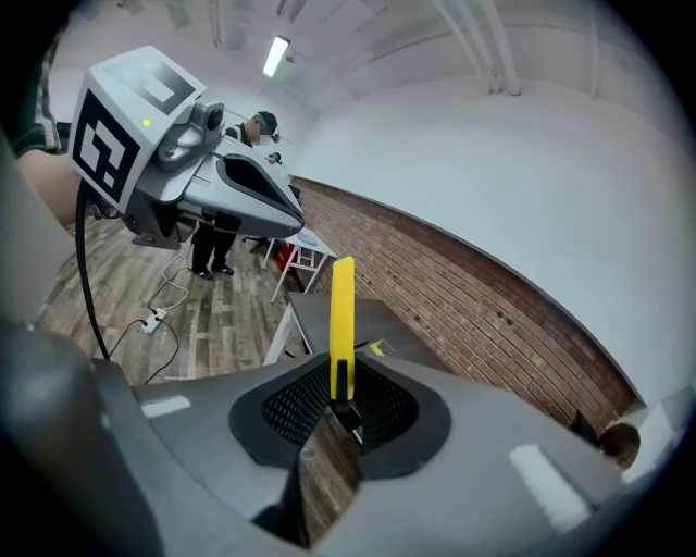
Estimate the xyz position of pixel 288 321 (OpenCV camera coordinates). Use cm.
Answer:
(-28.1, 23.0, 77.4)

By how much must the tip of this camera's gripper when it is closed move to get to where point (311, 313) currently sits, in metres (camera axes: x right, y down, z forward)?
(-0.141, 0.115, 0.588)

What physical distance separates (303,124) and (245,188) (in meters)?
4.498

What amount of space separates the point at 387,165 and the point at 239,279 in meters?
1.946

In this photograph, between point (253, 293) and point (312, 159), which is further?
point (312, 159)

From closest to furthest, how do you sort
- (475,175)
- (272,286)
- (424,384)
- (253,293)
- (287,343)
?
(424,384), (475,175), (287,343), (253,293), (272,286)

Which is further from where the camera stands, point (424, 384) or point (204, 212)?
point (204, 212)

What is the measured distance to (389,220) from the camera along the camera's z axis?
1380 mm

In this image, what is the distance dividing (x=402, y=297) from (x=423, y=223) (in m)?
0.580

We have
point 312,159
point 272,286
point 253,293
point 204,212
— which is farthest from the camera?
point 312,159

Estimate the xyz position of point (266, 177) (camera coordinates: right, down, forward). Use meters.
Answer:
(-0.074, -0.092, 0.134)

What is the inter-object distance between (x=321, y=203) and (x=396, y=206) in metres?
1.396

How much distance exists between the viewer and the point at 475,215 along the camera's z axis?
30.46 inches

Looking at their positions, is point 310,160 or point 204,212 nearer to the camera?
point 204,212

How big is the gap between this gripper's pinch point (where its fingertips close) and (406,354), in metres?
0.828

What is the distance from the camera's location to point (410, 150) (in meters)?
1.155

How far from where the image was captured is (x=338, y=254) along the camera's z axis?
1.793 meters

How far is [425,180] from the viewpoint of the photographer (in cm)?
103.5

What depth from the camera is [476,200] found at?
77.2 centimetres

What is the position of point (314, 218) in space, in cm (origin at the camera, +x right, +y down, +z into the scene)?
(-45.3, -83.2, 232.2)

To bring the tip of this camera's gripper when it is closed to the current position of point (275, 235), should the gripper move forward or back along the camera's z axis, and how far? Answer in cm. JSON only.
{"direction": "forward", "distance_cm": 3.6}

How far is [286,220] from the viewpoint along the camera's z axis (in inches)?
5.34

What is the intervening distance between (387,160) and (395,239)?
0.772 meters

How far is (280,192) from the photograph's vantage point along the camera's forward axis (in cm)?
13.9

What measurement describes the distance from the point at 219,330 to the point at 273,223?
1.402 m

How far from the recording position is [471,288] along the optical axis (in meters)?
0.855

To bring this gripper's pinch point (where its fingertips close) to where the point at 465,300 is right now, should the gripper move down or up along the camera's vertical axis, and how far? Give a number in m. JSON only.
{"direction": "down", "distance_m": 0.104}
